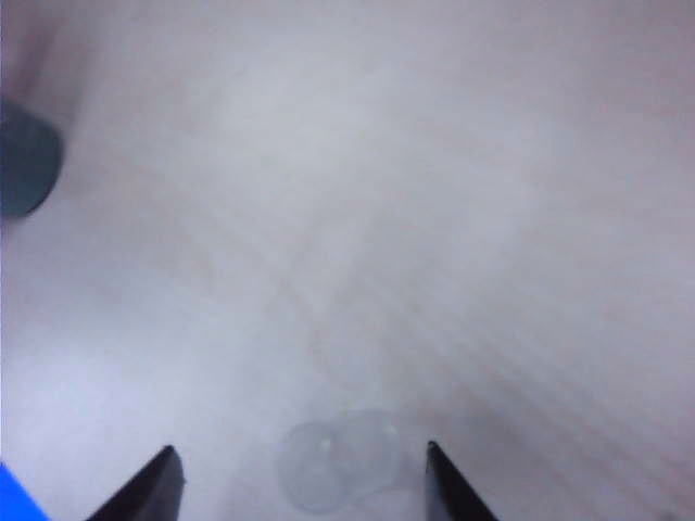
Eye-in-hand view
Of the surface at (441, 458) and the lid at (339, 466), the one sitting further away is the lid at (339, 466).
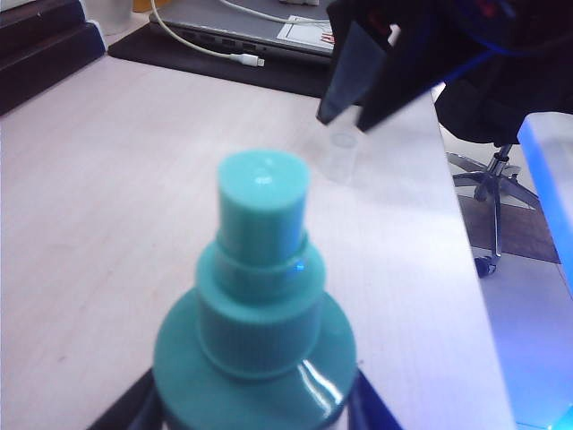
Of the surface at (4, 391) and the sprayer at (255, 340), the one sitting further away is the surface at (4, 391).
